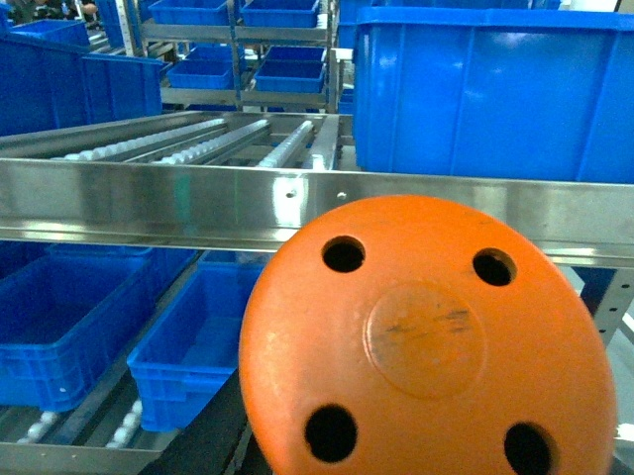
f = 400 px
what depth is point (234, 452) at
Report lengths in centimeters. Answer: Roughly 7.0 cm from the viewpoint.
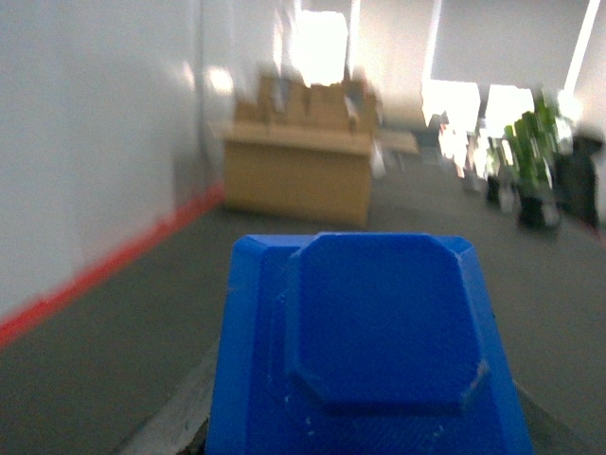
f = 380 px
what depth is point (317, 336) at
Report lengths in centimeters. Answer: Roughly 6.0 cm from the viewpoint.
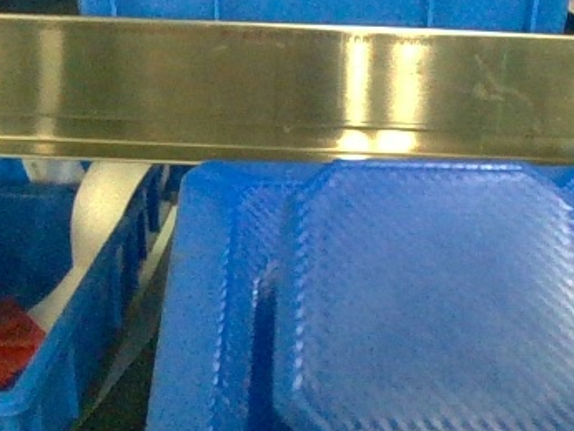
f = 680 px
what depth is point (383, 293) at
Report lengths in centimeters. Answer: Roughly 6.5 cm from the viewpoint.
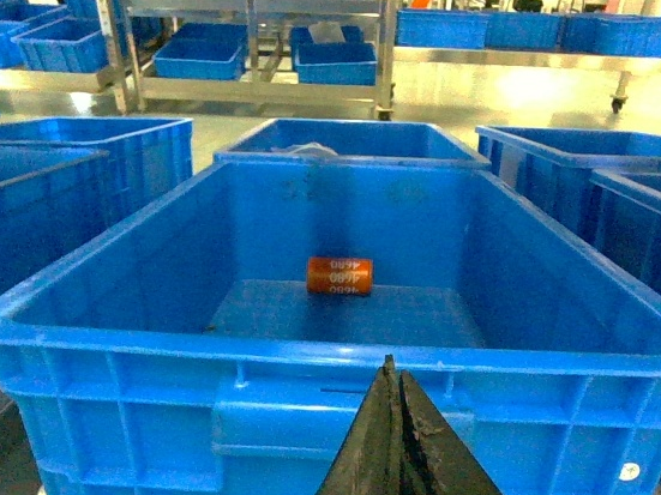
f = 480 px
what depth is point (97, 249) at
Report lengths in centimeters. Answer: Roughly 28.7 cm from the viewpoint.
